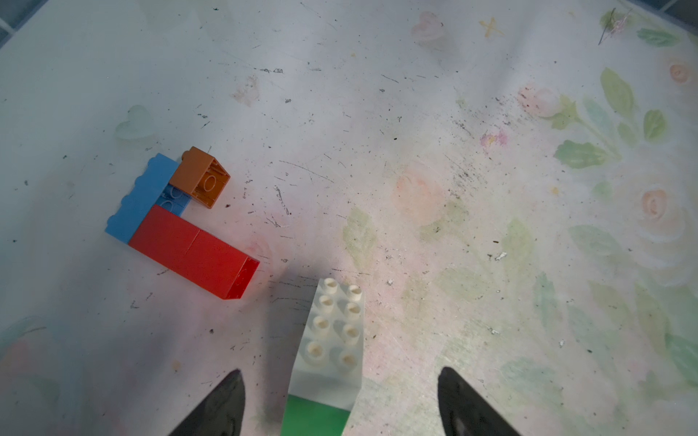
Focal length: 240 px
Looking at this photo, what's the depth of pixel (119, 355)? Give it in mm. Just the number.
177
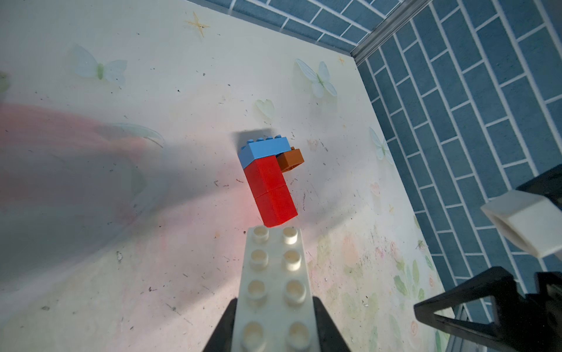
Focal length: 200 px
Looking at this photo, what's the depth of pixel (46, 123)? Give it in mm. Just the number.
159
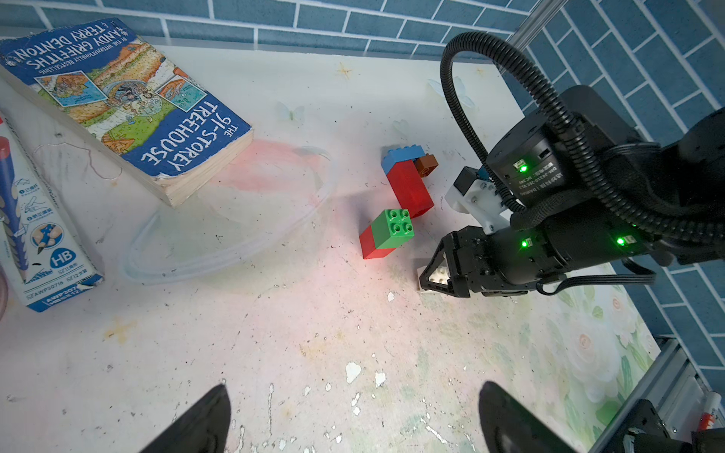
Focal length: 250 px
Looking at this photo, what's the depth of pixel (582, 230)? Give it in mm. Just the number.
180
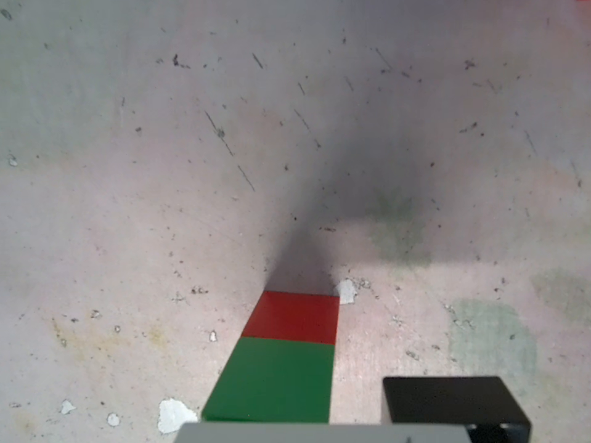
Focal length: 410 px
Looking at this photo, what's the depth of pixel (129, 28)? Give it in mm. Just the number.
162
